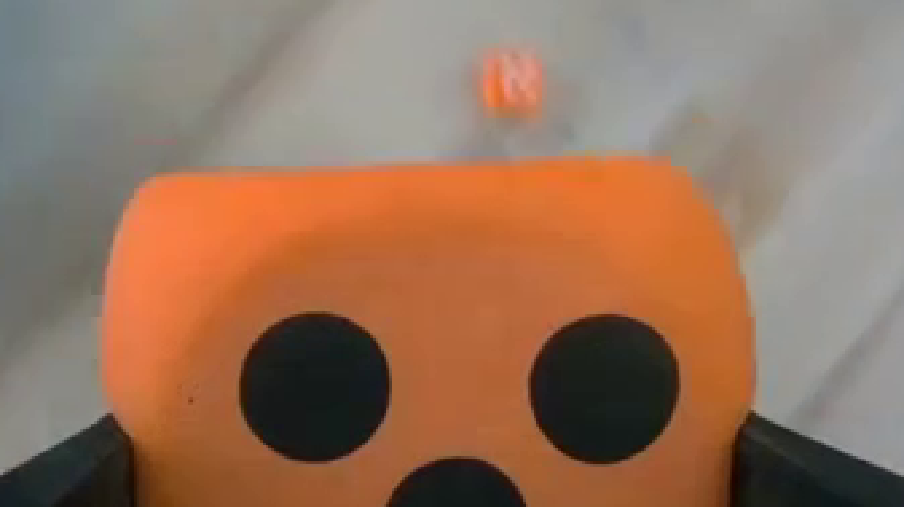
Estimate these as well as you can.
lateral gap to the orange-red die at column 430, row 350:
left 2 millimeters
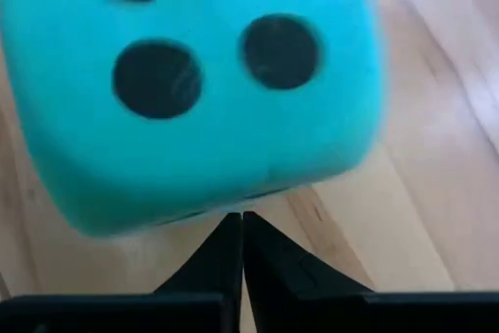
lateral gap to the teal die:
left 14 millimeters
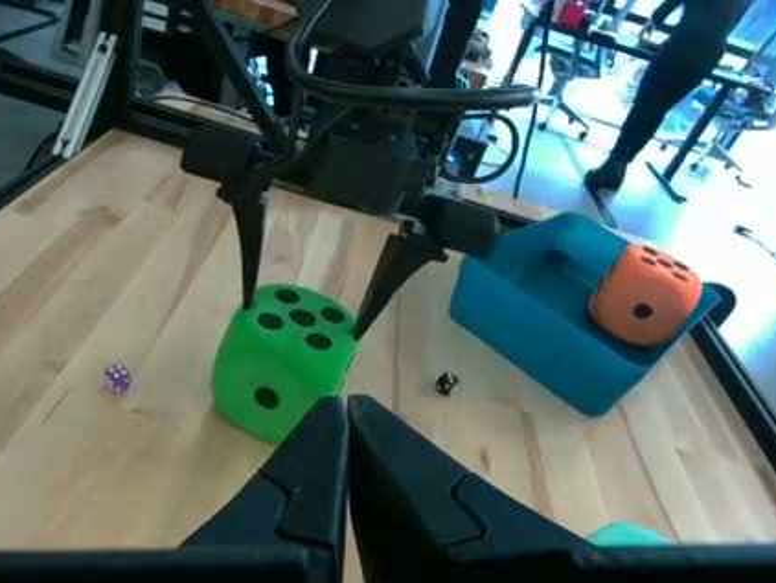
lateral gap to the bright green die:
left 17 millimeters
